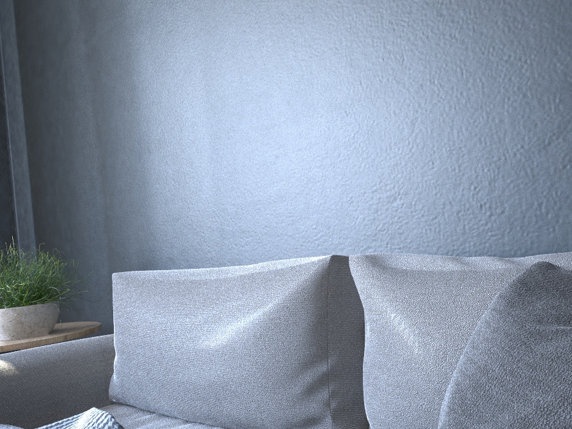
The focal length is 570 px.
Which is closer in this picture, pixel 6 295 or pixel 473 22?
pixel 473 22

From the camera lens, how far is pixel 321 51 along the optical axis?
1528 mm

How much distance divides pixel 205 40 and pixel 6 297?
1.03 metres

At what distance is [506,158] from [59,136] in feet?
6.63

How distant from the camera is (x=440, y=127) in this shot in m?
1.30

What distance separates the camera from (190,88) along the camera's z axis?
1.91 meters

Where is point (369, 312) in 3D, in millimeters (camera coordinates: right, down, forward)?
(149, 174, 1010)

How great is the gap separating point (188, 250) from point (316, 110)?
705 millimetres

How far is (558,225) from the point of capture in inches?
44.5

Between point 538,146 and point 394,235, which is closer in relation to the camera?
point 538,146

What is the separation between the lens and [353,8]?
1.45 meters

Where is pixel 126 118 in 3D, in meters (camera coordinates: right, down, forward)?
(-0.61, -0.36, 2.18)

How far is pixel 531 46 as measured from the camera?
3.80 ft

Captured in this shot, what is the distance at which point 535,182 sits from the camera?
1160mm

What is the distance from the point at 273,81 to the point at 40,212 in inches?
63.0

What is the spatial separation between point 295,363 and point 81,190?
5.33 feet

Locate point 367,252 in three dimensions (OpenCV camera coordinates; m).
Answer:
(0.21, 0.10, 1.44)

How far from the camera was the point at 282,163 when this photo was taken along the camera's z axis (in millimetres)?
1636

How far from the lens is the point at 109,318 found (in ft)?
7.61

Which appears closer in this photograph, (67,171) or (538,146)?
(538,146)

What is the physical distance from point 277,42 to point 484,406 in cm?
125

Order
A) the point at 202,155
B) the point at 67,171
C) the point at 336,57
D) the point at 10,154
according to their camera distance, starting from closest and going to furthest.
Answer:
the point at 336,57, the point at 202,155, the point at 67,171, the point at 10,154

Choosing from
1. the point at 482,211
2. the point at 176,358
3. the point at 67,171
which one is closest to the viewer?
the point at 482,211
